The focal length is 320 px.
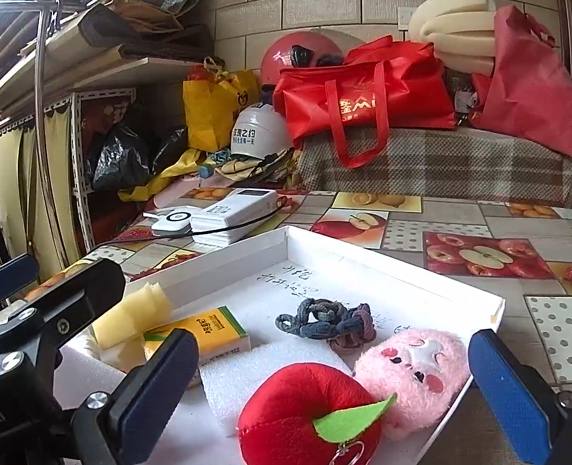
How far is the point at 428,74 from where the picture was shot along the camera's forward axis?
23.67 inches

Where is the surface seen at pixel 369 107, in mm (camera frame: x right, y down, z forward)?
(167, -262, 622)

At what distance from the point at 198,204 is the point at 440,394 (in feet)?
1.80

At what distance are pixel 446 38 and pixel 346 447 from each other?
0.81 metres

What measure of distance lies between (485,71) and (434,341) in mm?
766

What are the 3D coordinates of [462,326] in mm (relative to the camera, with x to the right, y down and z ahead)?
(139, 77, 224)

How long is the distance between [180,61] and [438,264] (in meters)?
0.88

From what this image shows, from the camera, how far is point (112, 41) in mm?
647

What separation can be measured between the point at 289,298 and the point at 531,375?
24.6cm

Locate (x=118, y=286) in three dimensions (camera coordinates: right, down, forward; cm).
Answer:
(-6.7, 2.0, 11.4)

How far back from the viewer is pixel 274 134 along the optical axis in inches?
33.85

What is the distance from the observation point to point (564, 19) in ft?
1.66

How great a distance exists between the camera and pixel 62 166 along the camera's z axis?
0.90m

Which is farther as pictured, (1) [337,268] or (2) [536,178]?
(2) [536,178]

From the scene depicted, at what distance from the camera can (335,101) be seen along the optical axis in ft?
2.17

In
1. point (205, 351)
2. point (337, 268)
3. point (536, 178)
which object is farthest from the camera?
point (536, 178)

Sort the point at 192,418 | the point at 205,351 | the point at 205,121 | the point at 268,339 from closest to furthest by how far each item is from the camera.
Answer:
the point at 192,418 → the point at 205,351 → the point at 268,339 → the point at 205,121

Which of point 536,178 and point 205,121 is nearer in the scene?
point 536,178

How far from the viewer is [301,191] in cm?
63.0

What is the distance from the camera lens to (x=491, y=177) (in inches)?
22.86

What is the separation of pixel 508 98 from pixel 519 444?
694 mm

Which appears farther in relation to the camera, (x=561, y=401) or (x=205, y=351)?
(x=205, y=351)

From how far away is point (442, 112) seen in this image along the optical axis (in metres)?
0.62
